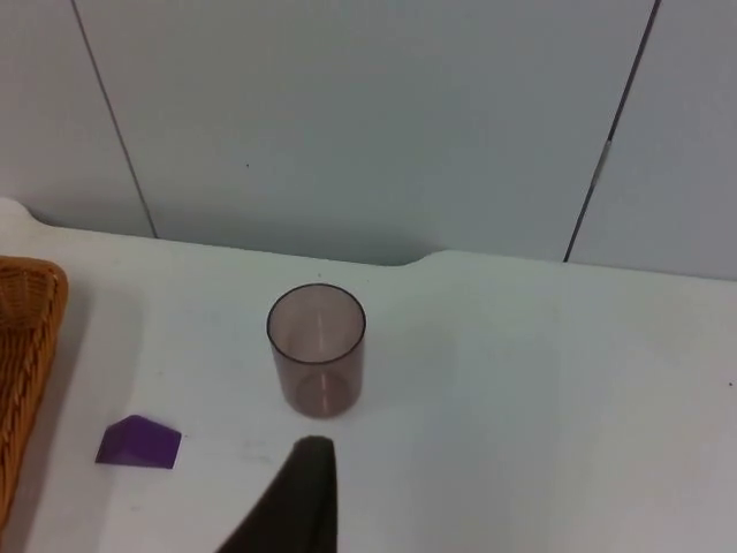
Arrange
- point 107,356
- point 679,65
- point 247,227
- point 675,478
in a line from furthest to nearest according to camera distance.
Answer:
point 247,227, point 107,356, point 675,478, point 679,65

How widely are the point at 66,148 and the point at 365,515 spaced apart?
42.1cm

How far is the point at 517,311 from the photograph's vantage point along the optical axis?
0.625 metres

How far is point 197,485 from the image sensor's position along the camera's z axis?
1.712ft

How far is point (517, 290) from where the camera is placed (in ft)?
2.102

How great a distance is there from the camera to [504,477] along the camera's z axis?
52.5 centimetres

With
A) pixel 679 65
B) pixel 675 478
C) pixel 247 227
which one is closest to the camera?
pixel 679 65

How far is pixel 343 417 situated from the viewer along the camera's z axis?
1.829ft

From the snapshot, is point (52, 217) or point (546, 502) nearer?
point (546, 502)

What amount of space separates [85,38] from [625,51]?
1.295ft

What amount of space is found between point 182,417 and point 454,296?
10.13 inches

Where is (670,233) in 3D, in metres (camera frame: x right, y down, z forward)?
(0.261, -0.055, 0.609)

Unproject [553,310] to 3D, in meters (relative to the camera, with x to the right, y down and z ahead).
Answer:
(0.166, 0.012, 0.626)

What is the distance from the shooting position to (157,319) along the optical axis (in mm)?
620

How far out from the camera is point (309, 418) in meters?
0.556

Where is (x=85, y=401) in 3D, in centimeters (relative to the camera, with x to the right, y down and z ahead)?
(-22.6, 8.4, 56.8)

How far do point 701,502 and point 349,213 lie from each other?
37.1 cm

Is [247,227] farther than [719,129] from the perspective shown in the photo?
Yes

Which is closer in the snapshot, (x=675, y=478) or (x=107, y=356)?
(x=675, y=478)

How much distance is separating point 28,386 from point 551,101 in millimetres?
430

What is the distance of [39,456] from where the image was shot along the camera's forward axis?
0.537m

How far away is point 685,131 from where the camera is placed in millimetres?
522

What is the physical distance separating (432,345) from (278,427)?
0.489ft
